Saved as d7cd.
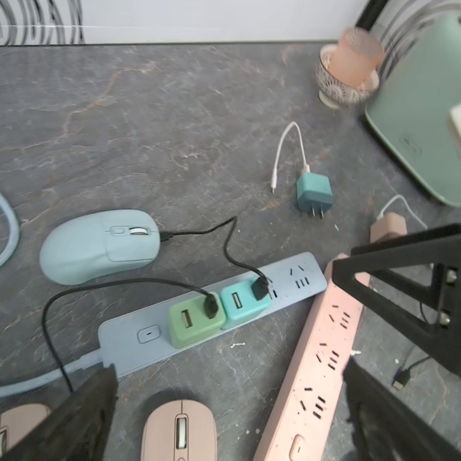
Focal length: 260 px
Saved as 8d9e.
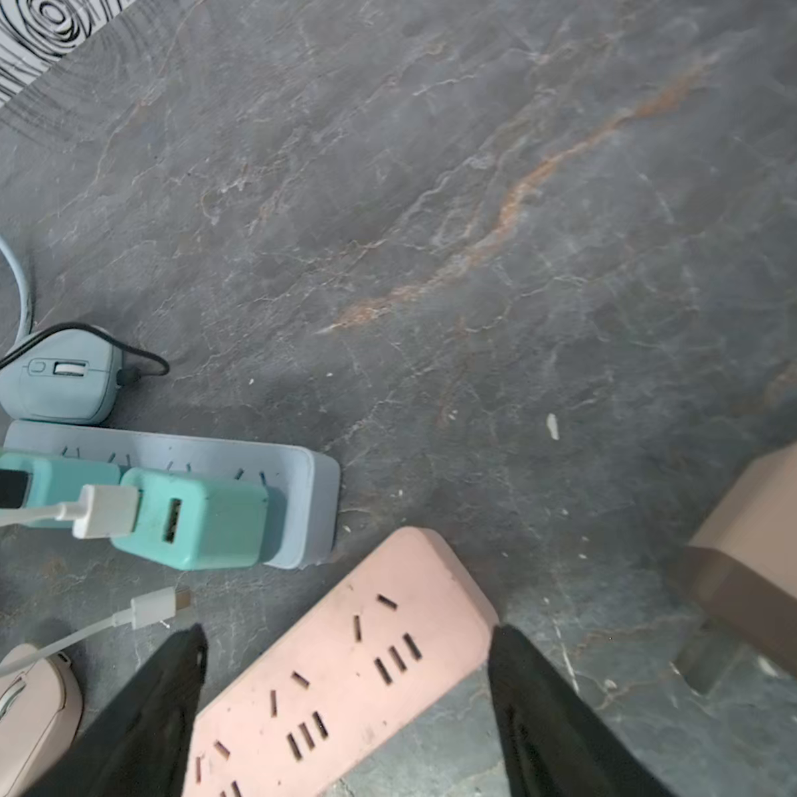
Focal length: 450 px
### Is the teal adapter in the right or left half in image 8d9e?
left

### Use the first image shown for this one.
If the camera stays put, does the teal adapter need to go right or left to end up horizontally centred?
left

